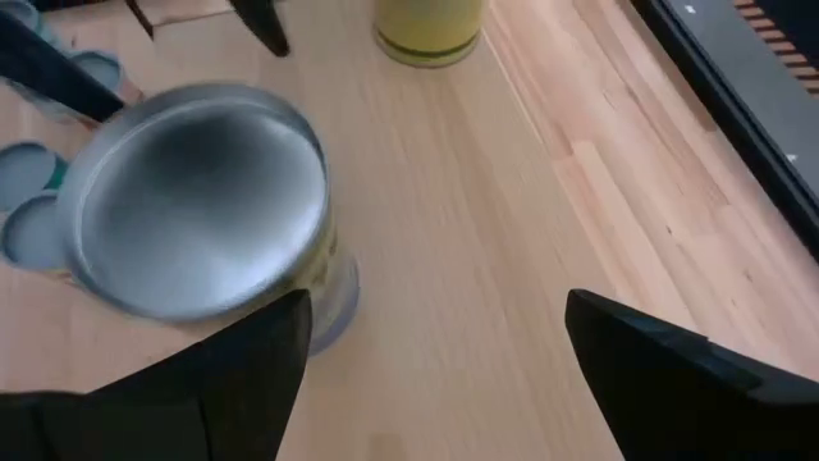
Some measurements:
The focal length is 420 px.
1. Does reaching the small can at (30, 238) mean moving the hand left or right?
left
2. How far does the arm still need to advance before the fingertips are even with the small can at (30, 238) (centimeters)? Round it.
19
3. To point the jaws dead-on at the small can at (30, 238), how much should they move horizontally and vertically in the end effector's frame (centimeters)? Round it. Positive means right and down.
[-29, 5]
